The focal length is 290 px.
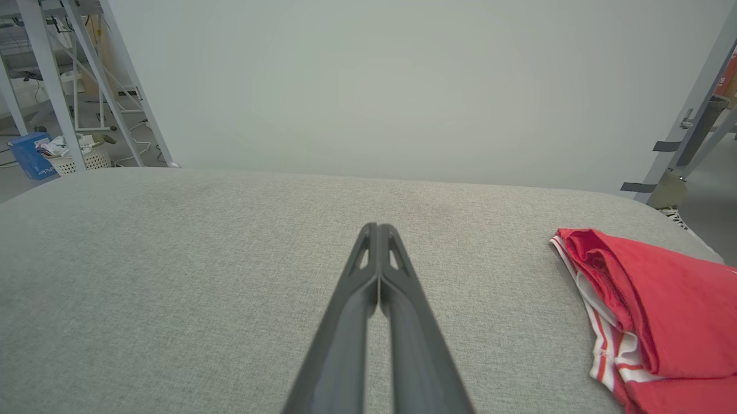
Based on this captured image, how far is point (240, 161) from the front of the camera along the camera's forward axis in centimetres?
77.8

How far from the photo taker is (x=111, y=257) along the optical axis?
0.314 meters

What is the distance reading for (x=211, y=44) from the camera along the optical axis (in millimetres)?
612

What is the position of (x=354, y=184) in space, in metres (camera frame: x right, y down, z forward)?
(-0.022, -0.036, 0.460)

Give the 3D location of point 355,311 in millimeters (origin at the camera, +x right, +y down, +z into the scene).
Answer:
(-3, 26, 72)

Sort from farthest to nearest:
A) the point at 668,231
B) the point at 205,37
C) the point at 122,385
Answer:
the point at 205,37 > the point at 668,231 > the point at 122,385

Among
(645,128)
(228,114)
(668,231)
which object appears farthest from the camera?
(228,114)

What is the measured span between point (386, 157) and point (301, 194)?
0.293m

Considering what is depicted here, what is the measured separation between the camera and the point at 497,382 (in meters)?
0.202

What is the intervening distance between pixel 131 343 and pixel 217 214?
0.179m

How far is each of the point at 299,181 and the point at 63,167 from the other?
155.2cm

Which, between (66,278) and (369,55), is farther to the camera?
(369,55)

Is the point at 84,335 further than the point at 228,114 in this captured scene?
No

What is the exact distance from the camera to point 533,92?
20.76 inches

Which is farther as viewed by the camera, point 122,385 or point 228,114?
point 228,114

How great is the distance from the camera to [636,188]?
1.928ft

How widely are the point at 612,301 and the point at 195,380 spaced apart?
328 millimetres

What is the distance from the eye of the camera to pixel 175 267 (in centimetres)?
29.9

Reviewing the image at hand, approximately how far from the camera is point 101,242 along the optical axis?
33.6 centimetres

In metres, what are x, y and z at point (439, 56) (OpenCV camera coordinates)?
(0.131, -0.278, 0.527)

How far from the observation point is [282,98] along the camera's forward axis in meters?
0.644

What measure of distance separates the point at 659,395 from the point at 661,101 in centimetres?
55.1

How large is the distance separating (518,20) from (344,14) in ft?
0.996
